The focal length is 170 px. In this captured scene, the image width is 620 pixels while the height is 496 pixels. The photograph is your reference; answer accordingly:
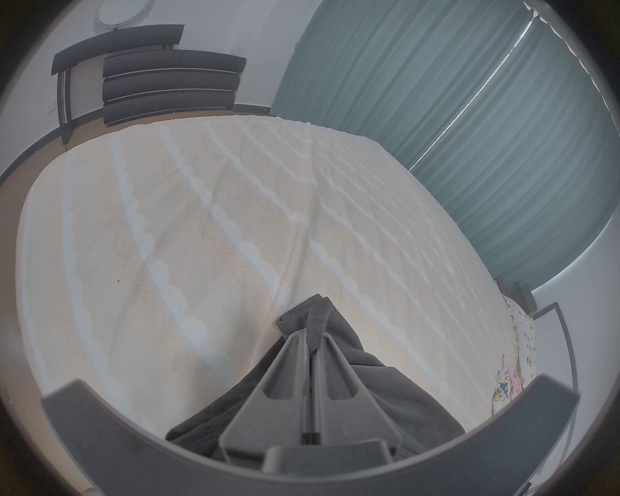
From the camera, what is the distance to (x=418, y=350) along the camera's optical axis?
0.578ft

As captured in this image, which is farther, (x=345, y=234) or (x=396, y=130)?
(x=396, y=130)

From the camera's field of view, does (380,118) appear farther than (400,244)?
Yes

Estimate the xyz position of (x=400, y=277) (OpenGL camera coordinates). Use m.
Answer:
(0.142, -0.045, -0.238)

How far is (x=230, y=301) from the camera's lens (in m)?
0.122

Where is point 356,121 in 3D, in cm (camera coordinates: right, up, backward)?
(42.0, 113.1, -125.1)

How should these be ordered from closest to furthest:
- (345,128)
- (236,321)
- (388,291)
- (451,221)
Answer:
(236,321) → (388,291) → (451,221) → (345,128)

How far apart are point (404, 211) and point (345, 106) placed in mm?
1442

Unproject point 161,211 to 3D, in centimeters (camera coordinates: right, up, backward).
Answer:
(-14.6, 3.6, -13.1)

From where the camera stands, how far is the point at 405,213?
15.77 inches

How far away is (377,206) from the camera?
1.118 feet

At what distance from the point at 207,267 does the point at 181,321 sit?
0.158 ft

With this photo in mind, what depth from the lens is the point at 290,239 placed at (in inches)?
7.19

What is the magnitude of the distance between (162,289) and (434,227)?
67.1cm

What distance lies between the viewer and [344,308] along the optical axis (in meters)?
0.165

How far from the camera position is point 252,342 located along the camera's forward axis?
0.112m

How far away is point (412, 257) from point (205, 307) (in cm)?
32.7

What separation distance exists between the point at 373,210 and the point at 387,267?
13.2cm

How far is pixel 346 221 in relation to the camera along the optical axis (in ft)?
0.826

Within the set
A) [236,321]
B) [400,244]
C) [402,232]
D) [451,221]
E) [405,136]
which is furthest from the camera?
[405,136]

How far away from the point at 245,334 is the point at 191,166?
0.214m

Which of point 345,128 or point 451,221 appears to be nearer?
point 451,221

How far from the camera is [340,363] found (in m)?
0.062
